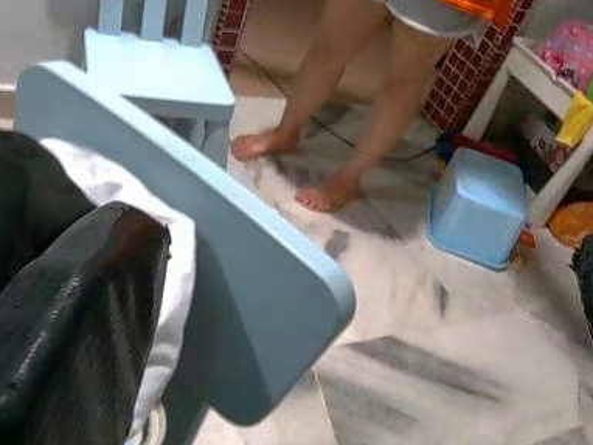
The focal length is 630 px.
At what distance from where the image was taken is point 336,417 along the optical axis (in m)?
1.167

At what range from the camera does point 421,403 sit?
1.258 metres

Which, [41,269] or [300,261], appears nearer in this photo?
[41,269]

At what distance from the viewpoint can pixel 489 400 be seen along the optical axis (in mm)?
1321

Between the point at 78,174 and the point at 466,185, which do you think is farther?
the point at 466,185

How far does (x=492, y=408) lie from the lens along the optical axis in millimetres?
1309

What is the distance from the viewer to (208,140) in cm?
135.2

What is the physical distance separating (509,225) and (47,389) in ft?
5.384

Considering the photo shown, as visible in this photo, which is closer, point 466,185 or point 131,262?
point 131,262

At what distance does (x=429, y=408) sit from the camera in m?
1.254

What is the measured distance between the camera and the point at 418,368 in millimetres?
1327

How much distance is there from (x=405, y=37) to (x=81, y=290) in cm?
134.5

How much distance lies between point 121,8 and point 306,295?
1.111 meters

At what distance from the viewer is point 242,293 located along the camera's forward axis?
1.645ft

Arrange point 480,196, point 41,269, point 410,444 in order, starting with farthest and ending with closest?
1. point 480,196
2. point 410,444
3. point 41,269

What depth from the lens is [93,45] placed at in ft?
4.348

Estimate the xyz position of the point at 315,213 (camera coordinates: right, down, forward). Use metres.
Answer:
(0.049, -0.024, 1.610)

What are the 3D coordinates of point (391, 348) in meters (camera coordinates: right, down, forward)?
(0.206, 0.272, 1.348)

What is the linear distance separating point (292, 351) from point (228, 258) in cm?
8.9

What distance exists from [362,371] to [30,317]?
125.0 cm

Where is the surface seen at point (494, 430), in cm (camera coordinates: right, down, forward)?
(40.4, 42.6, 126.2)

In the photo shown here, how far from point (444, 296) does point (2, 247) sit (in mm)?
1343

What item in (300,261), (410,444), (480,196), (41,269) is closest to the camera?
(41,269)
